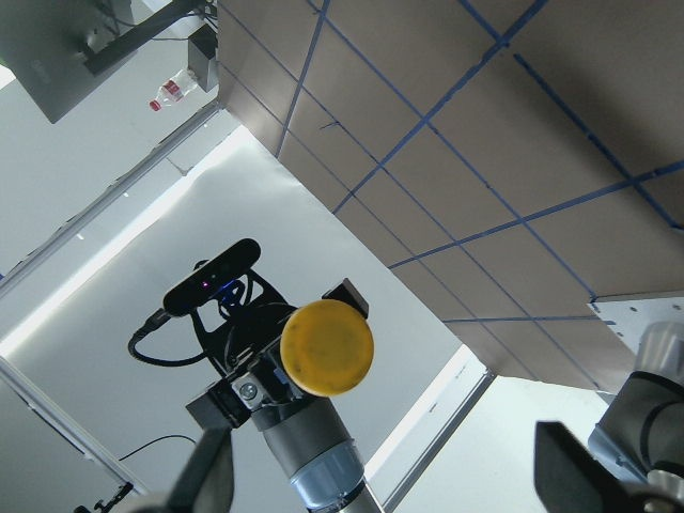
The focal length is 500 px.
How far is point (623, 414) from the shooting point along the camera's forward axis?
28.90 inches

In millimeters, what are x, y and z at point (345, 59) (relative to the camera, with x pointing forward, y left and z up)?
(857, -4, 344)

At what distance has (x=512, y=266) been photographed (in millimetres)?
1013

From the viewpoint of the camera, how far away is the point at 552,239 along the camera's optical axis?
851 millimetres

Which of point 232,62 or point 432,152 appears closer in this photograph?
point 432,152

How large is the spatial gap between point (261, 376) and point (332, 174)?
103.4 cm

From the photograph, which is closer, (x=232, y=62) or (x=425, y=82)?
(x=425, y=82)

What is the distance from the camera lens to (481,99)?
709 mm

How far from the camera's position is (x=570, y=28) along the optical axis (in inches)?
20.89

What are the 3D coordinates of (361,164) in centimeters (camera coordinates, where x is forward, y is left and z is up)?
(112.7, -4.2, 21.4)

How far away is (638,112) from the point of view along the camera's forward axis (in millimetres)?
552

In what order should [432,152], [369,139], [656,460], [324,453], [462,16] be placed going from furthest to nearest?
[369,139]
[432,152]
[656,460]
[462,16]
[324,453]

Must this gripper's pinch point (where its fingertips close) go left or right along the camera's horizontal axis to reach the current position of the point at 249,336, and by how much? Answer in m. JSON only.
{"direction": "left", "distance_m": 0.083}

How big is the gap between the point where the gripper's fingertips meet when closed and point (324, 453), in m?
0.318

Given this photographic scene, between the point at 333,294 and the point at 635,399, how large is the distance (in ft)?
2.088

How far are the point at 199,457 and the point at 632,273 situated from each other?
0.803m

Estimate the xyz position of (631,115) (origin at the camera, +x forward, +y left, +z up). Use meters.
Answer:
(0.560, -0.326, 0.161)

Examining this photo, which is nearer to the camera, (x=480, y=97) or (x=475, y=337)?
(x=480, y=97)

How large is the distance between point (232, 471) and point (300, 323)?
0.066 meters

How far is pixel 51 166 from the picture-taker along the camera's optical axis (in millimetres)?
2519

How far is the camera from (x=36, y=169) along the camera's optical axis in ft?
8.202

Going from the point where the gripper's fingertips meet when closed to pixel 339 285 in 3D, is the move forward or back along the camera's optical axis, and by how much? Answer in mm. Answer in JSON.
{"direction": "forward", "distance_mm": 156}

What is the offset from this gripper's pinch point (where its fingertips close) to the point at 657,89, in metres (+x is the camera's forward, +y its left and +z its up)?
(0.354, -0.315, 0.234)

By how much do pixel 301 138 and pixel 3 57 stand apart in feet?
2.117

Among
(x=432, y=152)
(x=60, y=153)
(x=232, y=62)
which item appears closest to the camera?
(x=432, y=152)

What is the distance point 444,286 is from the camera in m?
1.358

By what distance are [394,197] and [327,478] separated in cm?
77.5
